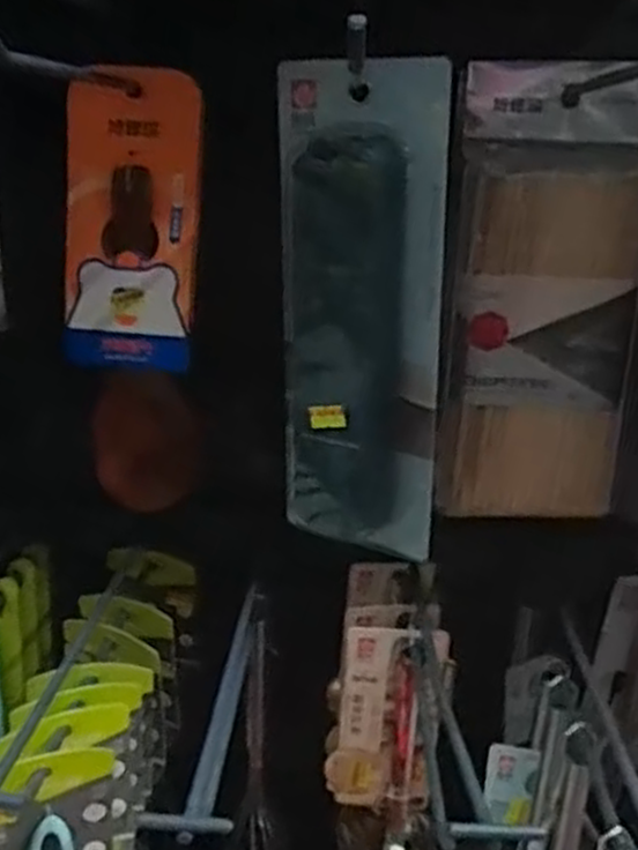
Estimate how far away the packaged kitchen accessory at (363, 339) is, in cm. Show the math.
Edges: (367, 60), (363, 546)
Actual size: about 27.3 cm
Size in pixels = sqrt((367 - 363)^2 + (546 - 60)^2) = 486 px
Focal length: about 910 px
Depth = focal length * actual size / size in pixels = 910 * 27.3 / 486 = 51.1 cm
